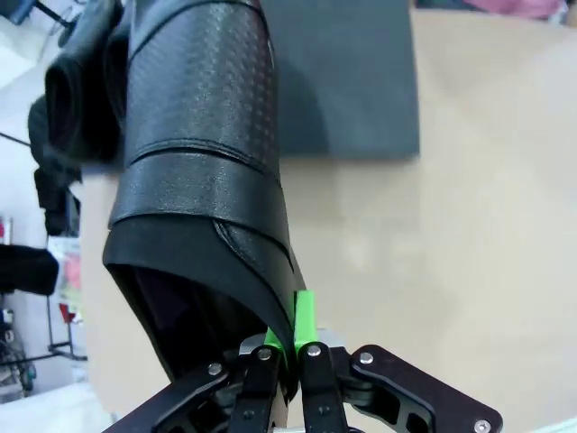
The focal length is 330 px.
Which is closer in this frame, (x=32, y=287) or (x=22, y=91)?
(x=32, y=287)

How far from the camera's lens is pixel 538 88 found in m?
0.34

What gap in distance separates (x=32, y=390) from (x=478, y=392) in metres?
2.59

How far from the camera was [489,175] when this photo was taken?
347mm

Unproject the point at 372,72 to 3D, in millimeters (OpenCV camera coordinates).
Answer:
(87, -155, 309)

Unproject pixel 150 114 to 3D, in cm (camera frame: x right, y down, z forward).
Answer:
(-5.3, -4.1, 11.3)

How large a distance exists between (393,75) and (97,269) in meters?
0.49

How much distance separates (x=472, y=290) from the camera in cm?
33.9

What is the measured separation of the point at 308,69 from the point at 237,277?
0.29 metres

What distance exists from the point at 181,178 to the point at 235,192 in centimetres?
1.9

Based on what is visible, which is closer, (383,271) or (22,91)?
(383,271)

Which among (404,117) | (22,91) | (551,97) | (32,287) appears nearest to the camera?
(404,117)

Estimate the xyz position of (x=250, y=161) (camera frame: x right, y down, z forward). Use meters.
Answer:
(-0.014, -0.022, 0.116)

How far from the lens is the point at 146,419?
0.08 meters

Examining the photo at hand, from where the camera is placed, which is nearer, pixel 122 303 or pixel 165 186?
pixel 165 186

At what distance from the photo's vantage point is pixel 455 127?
36.2 centimetres

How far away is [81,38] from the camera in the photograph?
0.31 m

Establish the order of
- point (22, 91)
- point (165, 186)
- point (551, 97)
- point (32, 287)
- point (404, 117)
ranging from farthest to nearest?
point (22, 91), point (32, 287), point (551, 97), point (404, 117), point (165, 186)

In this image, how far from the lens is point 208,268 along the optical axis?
9.7 centimetres

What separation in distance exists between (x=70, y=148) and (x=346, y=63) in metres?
0.33

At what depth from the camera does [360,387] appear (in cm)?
9.5

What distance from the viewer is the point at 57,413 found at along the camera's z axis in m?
1.09

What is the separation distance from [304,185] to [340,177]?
4.5cm
